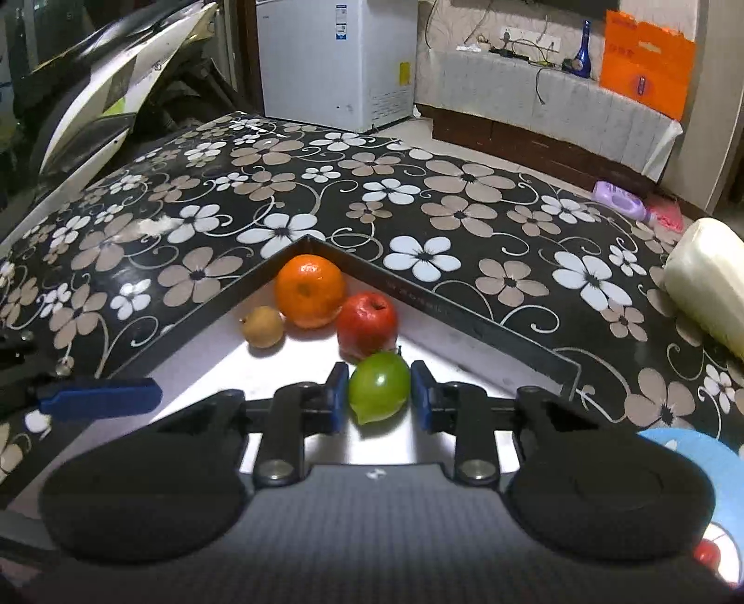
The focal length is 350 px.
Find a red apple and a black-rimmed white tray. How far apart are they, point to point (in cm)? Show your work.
Red apple: at (368, 326), depth ≈ 17.5 cm
Black-rimmed white tray: at (465, 321), depth ≈ 16.8 cm
Difference in the image plane ≈ 4.9 cm
Depth difference = 17.5 − 16.8 = 0.7 cm
Straight-line distance = √(difference in the image plane² + depth difference²) = √(4.9² + 0.7²) = 4.9 cm
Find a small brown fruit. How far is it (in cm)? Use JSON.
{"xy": [263, 326], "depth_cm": 18.6}
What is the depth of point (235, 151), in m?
0.44
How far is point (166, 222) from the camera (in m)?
0.31
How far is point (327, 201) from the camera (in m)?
0.33
